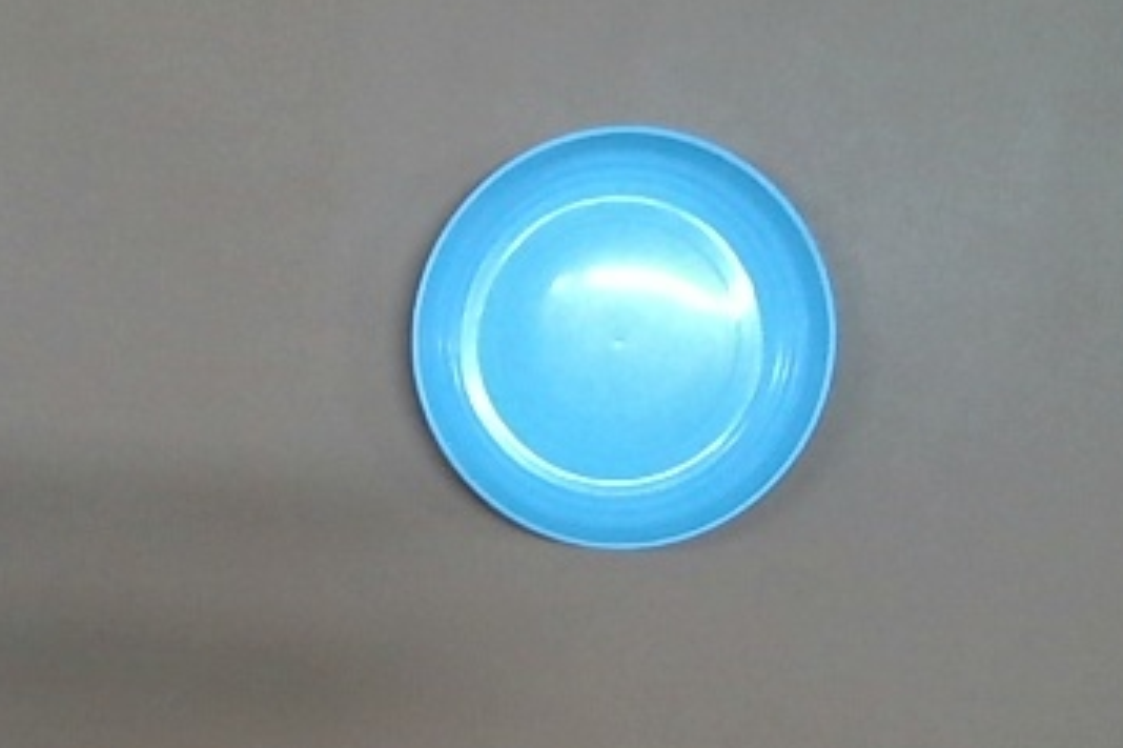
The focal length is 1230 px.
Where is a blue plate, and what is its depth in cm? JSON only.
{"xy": [626, 295], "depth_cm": 58.8}
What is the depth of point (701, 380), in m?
0.591
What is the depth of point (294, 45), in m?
0.591
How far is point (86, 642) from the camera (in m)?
0.635
